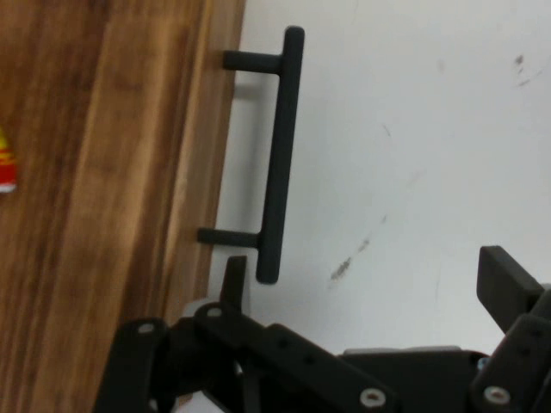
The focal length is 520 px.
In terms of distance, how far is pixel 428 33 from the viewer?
1.354 feet

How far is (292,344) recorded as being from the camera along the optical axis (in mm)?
115

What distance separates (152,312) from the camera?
0.813 ft

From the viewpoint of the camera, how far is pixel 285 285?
37.2 centimetres

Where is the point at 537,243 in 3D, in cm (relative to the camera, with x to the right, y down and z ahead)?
(18.3, 2.7, 36.8)

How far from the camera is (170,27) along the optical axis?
11.32 inches

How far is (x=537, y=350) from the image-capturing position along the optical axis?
0.353 ft

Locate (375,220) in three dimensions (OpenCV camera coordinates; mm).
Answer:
(73, 11, 379)

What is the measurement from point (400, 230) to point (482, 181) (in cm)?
7.0

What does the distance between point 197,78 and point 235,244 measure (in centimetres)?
10.4

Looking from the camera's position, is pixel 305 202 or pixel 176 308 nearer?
pixel 176 308

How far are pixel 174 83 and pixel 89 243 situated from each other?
0.09 m

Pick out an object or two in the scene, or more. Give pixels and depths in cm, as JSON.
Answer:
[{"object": "handle", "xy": [279, 154], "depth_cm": 33.0}, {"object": "packet", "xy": [3, 164], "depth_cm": 26.4}]

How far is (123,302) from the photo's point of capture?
25.1 centimetres

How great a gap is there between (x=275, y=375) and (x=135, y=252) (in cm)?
16.2

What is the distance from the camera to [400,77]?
40.5 centimetres

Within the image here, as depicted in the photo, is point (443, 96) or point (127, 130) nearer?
point (127, 130)

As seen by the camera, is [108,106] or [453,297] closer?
[108,106]
